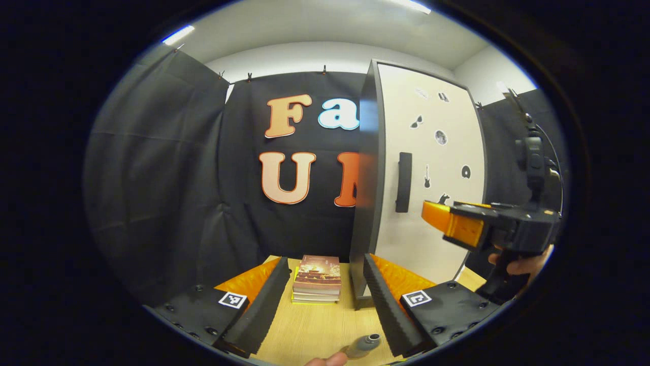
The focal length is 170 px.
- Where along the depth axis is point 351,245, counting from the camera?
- Point 351,245 sits about 26.2 inches away.
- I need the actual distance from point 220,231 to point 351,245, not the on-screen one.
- Roughly 29.1 inches.
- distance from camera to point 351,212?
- 32.8 inches.
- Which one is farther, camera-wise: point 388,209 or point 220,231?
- point 220,231
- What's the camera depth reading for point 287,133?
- I'd say 34.4 inches.
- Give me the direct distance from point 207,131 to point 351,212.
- About 38.6 inches.
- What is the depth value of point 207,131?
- That's 28.5 inches.
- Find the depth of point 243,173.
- Depth: 34.9 inches.
